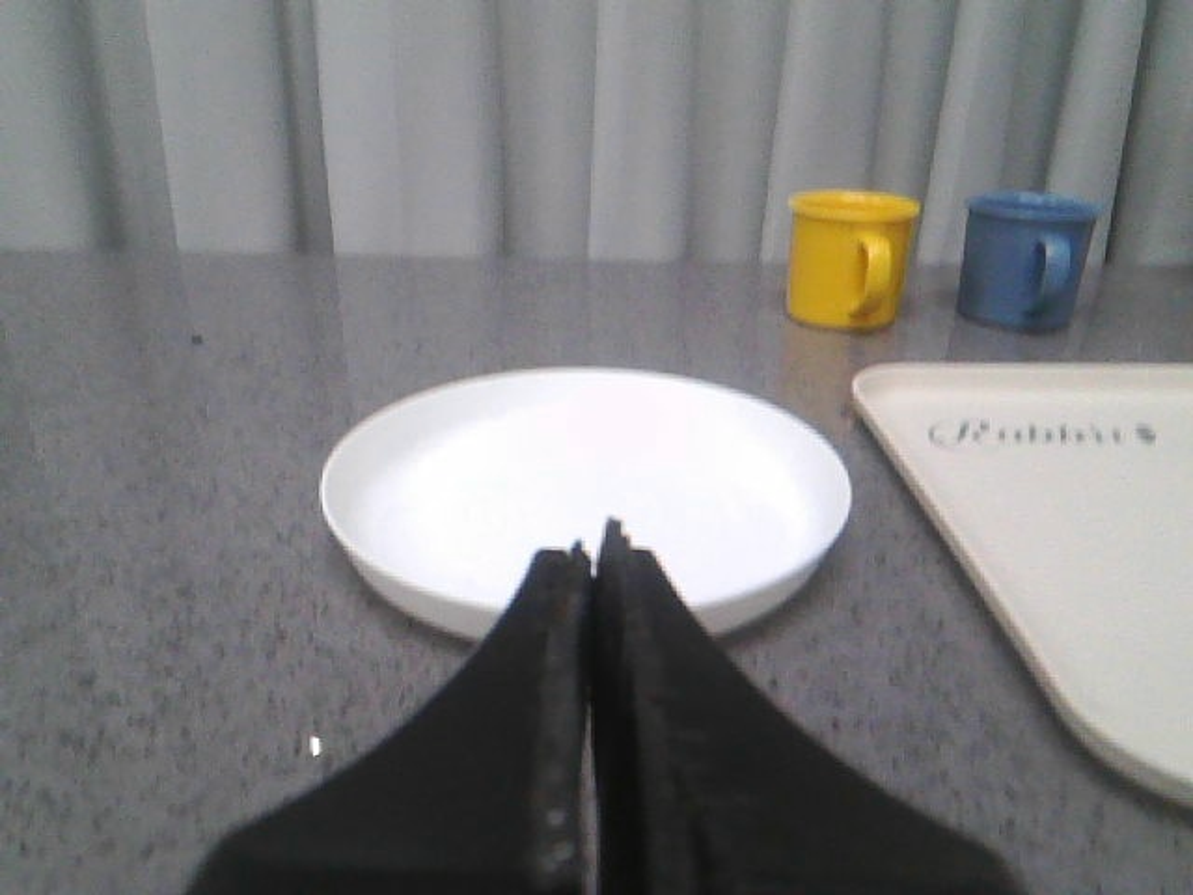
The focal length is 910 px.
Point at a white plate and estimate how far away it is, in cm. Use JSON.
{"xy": [474, 474], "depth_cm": 36.3}
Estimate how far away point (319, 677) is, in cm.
25.0
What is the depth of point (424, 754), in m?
0.071
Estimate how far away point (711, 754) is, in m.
0.072
